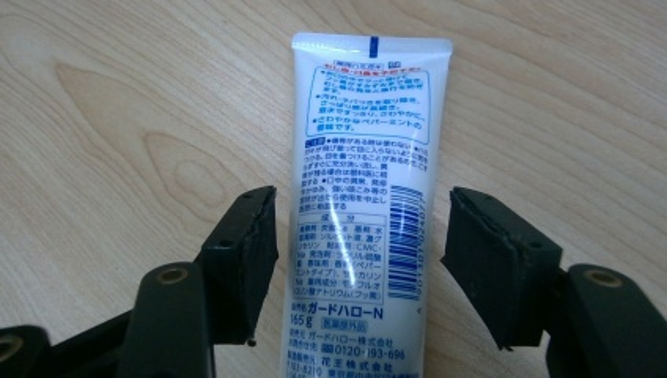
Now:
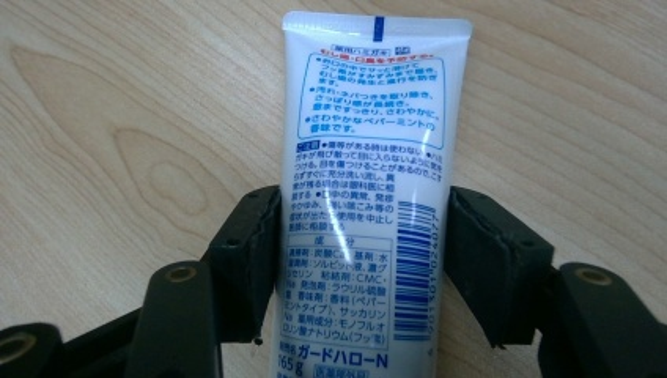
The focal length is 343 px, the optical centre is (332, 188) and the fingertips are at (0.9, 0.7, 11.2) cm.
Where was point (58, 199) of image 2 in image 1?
[94, 194]
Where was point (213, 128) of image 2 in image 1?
[230, 131]
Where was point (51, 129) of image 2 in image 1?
[89, 134]
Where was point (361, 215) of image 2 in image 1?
[360, 196]
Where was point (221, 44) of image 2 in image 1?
[238, 61]
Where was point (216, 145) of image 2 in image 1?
[233, 146]
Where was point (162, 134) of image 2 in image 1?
[186, 137]
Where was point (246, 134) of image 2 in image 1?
[259, 137]
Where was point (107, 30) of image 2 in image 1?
[139, 49]
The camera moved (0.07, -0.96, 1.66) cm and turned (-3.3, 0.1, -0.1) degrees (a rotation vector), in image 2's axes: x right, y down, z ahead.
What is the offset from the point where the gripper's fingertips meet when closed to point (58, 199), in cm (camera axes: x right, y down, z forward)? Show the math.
Match in image 1: (94, 194)
Lens distortion: small
Corrected for the turn = (94, 194) rotated by (3.3, -0.1, 0.1) degrees = (93, 174)
Shift in x = 93 − 58 = 35 px
Pixels from centre = 93 − 332 = -239 px
Depth = (focal length × move right − pixels from centre × move ahead) / shift = (343 × 0.07 − (-239) × 1.66) / 35 = (24.01 − (-396.74)) / 35 = 420.75 / 35 = 12.0 cm
Right of the camera = (x − centre x) × depth / focal length = (58 − 332) × 12.0 / 343 = -9.6 cm
Down from the camera = (y − centre y) × depth / focal length = (199 − 188) × 12.0 / 343 = 0.4 cm
From the fingertips = (right, down, depth) − fingertips = (-9.6, 0.4, 12.0) − (0.9, 0.7, 11.2) = (-10.5, -0.3, 0.8) cm
Would the fingertips close on that exact spot? no
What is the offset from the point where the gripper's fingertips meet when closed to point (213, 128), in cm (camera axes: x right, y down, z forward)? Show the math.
Match in image 1: (230, 131)
Lens distortion: small
Corrected for the turn = (230, 131) rotated by (3.3, -0.1, 0.1) degrees = (228, 110)
Shift in y = 110 − 128 = -18 px
Pixels from centre = 110 − 188 = -78 px
Depth = (focal length × move down − pixels from centre × move ahead) / shift = (343 × (-0.96) − (-78) × 1.66) / (-18) = (-329.28 − (-129.48)) / (-18) = -199.8 / (-18) = 11.1 cm
Right of the camera = (x − centre x) × depth / focal length = (213 − 332) × 11.1 / 343 = -3.9 cm
Down from the camera = (y − centre y) × depth / focal length = (128 − 188) × 11.1 / 343 = -1.9 cm
From the fingertips = (right, down, depth) − fingertips = (-3.9, -1.9, 11.1) − (0.9, 0.7, 11.2) = (-4.8, -2.6, -0.1) cm
Would the fingertips close on that exact spot? no
